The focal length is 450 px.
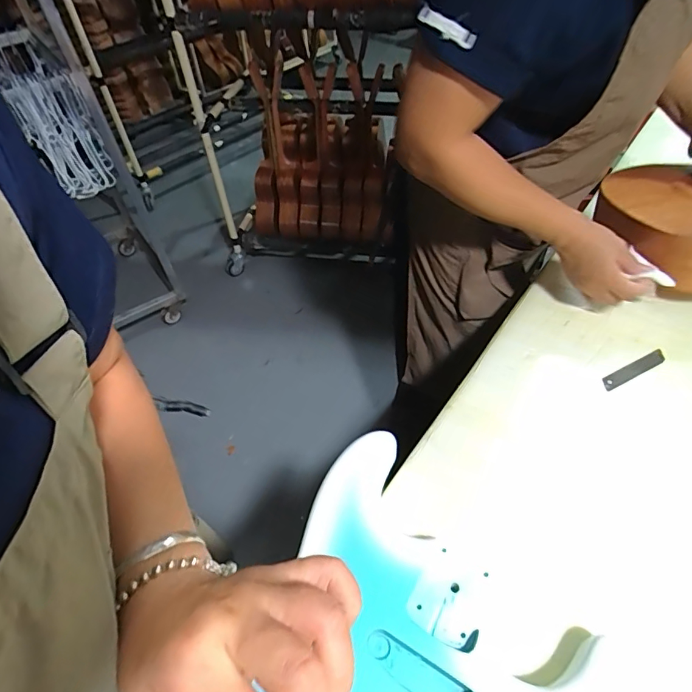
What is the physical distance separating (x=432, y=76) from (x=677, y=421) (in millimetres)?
445

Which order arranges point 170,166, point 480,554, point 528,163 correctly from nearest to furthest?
1. point 480,554
2. point 528,163
3. point 170,166

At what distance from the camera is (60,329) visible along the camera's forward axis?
0.18 metres

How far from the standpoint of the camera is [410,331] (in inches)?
34.49

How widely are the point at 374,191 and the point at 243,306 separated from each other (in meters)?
0.69

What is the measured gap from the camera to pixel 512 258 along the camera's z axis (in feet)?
2.06

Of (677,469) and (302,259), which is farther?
(302,259)

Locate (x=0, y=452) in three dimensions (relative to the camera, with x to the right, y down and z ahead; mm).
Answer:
(-118, 36, 155)

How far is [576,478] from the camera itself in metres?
0.46

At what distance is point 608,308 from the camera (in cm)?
58.5

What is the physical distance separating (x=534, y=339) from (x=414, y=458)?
231 millimetres

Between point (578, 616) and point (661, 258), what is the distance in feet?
1.40

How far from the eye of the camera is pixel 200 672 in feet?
0.56

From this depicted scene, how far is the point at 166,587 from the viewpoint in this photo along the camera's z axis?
0.732 ft

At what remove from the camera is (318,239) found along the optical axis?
1.71m

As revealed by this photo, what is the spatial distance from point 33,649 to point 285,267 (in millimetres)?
1809

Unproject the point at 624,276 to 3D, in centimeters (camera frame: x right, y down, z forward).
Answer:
(32.6, -8.2, 52.4)

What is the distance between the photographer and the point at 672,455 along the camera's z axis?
1.533 feet

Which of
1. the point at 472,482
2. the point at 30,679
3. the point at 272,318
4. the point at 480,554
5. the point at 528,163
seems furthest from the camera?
the point at 272,318

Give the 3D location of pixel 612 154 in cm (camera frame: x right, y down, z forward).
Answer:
(32.6, -23.5, 54.6)

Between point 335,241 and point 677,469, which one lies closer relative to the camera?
point 677,469

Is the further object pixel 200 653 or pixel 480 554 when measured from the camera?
pixel 480 554

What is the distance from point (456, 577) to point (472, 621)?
0.03m
